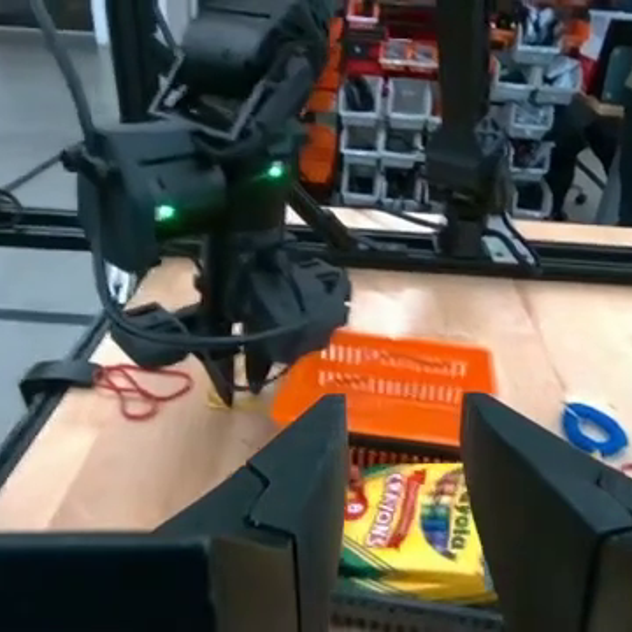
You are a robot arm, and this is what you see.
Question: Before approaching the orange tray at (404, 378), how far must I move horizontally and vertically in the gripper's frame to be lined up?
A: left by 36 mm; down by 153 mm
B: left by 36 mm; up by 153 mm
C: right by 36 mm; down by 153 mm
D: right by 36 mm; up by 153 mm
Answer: C

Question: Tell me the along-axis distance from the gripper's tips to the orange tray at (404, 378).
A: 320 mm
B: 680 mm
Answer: A

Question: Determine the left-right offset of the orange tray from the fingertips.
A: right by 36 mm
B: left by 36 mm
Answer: A

